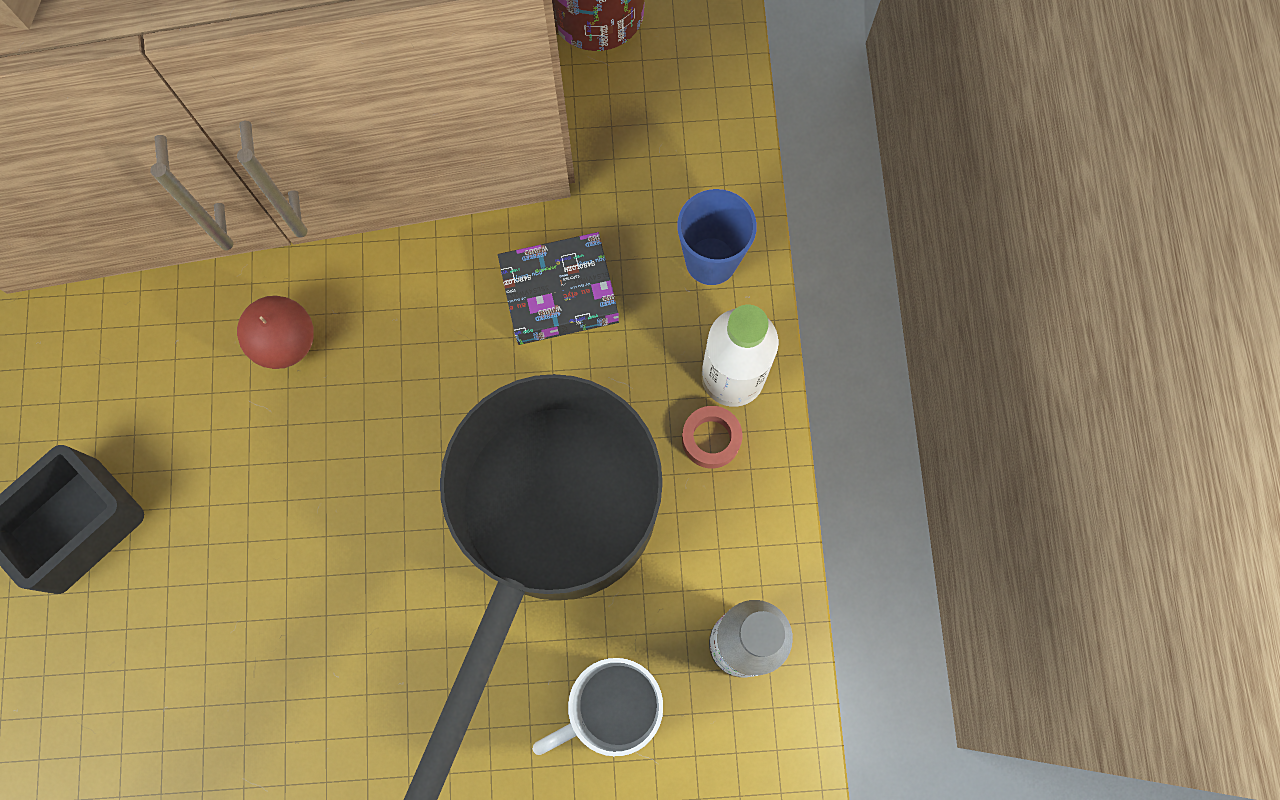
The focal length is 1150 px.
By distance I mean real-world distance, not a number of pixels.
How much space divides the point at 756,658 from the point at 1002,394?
2.205 ft

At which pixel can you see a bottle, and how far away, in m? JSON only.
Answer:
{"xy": [739, 355], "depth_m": 0.876}

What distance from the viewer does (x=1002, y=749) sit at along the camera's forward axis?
1433 millimetres

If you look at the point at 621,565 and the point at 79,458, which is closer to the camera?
the point at 621,565

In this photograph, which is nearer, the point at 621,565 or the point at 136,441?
the point at 621,565

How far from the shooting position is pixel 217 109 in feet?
2.60

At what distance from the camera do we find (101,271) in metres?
1.00

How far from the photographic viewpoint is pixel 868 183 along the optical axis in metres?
1.85

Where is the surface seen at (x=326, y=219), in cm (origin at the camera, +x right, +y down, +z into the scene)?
(-26.9, -15.5, 98.8)

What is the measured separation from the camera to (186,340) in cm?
100.6

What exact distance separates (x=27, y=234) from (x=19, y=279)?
0.303 feet

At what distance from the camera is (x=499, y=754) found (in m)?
0.92

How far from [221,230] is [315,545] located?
26.7cm

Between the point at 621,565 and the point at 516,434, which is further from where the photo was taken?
the point at 516,434

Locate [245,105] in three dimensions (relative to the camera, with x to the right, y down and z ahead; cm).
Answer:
(-27.2, -20.3, 79.5)

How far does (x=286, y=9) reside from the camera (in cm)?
72.6

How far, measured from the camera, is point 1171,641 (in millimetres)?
960

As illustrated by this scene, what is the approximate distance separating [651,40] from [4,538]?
70.7 cm
